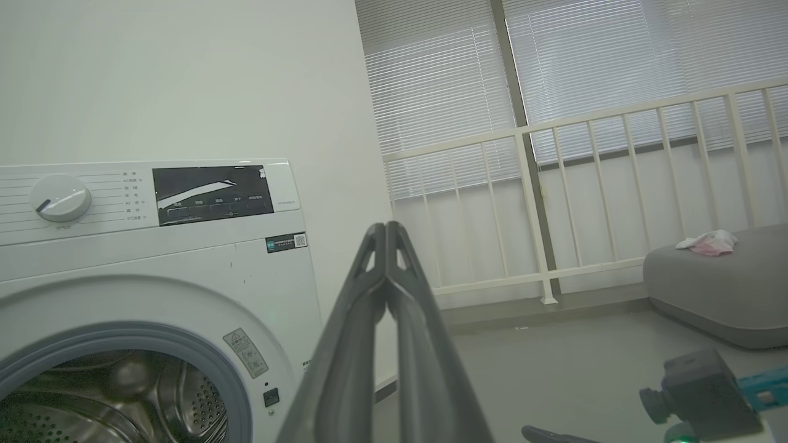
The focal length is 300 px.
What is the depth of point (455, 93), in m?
1.665
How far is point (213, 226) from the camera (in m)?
0.435
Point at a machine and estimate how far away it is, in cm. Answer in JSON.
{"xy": [162, 325], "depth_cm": 39.4}
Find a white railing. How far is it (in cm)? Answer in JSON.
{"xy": [723, 96], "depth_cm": 138.1}
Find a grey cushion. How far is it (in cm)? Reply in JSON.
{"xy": [723, 293], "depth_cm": 94.3}
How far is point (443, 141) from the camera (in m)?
1.702
